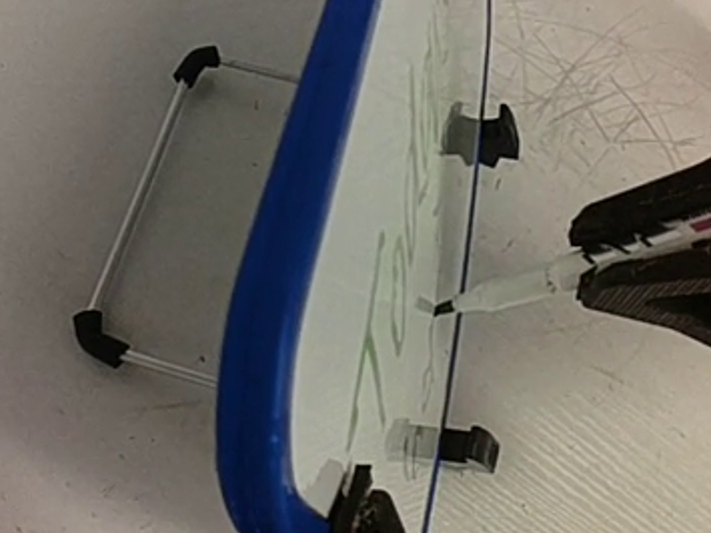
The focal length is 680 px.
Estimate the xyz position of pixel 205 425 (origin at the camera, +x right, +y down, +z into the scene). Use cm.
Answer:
(-5.8, 6.3, 25.8)

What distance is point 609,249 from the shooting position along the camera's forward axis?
15.6 centimetres

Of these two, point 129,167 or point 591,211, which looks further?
point 129,167

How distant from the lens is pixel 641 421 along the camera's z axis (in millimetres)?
316

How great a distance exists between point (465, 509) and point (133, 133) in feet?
0.731

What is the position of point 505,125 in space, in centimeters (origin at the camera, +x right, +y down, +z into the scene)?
(7.9, -7.3, 34.7)

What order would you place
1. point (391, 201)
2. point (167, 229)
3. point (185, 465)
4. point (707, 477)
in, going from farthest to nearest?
point (707, 477) > point (167, 229) > point (185, 465) > point (391, 201)

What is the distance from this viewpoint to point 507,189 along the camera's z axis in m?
0.352

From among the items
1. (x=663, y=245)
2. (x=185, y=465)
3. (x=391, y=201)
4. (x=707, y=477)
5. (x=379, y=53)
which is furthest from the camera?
(x=707, y=477)

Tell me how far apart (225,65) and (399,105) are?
259mm

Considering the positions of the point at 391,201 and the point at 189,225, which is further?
the point at 189,225

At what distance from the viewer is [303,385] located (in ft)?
0.205

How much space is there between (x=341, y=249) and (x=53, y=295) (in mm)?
224

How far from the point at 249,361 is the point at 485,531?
0.813ft

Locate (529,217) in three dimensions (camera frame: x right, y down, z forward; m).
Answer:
(0.091, -0.024, 0.349)

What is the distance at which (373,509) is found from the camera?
8.7 centimetres

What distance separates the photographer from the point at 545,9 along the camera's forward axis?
430 mm

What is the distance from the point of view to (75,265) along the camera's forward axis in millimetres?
267

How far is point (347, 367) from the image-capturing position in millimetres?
82

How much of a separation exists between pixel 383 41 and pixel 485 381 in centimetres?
24.4

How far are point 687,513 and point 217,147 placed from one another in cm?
29.4

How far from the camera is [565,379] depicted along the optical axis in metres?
0.314

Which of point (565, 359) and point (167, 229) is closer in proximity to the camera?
point (167, 229)
